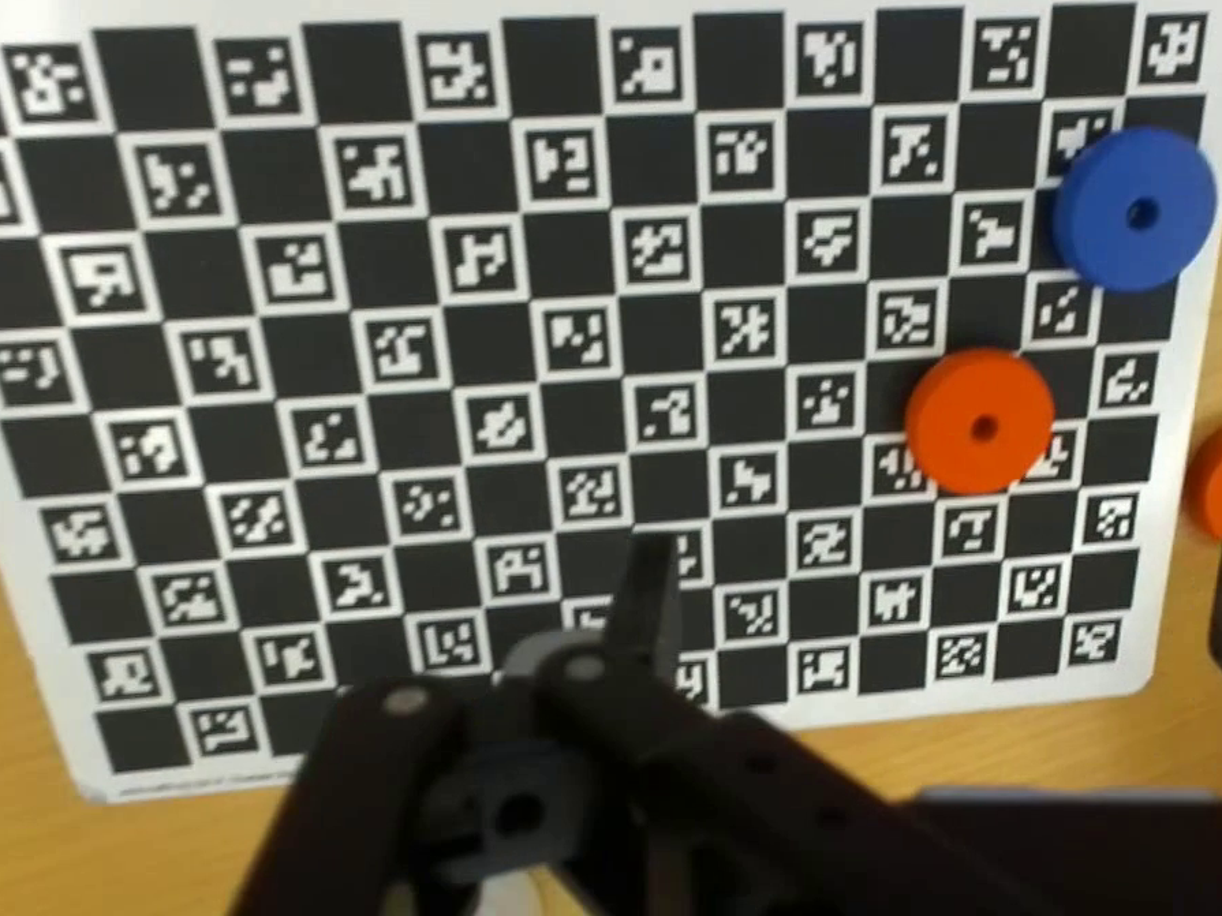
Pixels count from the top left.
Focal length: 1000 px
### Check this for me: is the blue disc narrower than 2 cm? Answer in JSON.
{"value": false}

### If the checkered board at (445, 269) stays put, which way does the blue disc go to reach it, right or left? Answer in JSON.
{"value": "left"}

